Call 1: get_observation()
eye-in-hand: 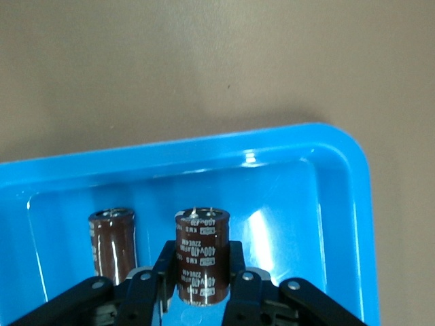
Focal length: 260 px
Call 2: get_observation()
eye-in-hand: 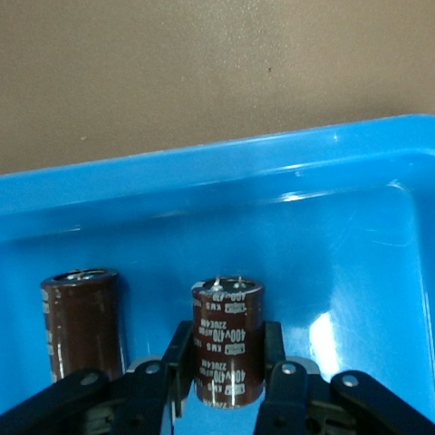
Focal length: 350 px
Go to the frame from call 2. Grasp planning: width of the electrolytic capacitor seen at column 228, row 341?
roughly 0.027 m
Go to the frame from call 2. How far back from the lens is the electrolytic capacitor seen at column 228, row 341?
Looks like 0.132 m.
